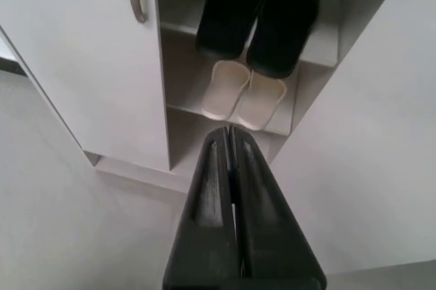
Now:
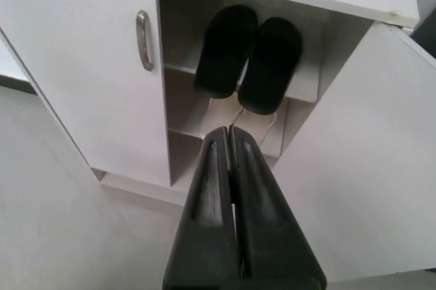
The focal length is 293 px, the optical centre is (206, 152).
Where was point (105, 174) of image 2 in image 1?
[100, 158]
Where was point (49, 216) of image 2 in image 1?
[41, 204]
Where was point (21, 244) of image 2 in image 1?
[11, 234]
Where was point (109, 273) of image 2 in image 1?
[105, 264]
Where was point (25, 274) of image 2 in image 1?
[15, 265]
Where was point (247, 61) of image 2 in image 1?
[256, 20]
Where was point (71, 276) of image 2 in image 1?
[64, 267]
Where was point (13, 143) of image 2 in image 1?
[2, 128]
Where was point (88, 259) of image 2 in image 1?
[82, 249]
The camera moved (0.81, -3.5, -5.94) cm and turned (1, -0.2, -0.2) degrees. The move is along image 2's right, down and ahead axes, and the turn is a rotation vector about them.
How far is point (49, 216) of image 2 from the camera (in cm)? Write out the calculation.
In image 1: (41, 204)
Lens distortion: small
Without the rotation = (41, 204) rotated by (-1, 0.2, 0.2) degrees = (42, 209)
Shift in x = 42 - 49 = -7 px, too small to triangulate
Depth by eye: about 92.9 cm
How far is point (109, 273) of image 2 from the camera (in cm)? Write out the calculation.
In image 1: (105, 264)
Lens distortion: small
Without the rotation = (105, 264) rotated by (-1, 0.2, 0.2) degrees = (105, 269)
Shift in x = 105 - 109 = -4 px, too small to triangulate
Depth by eye: about 87.0 cm
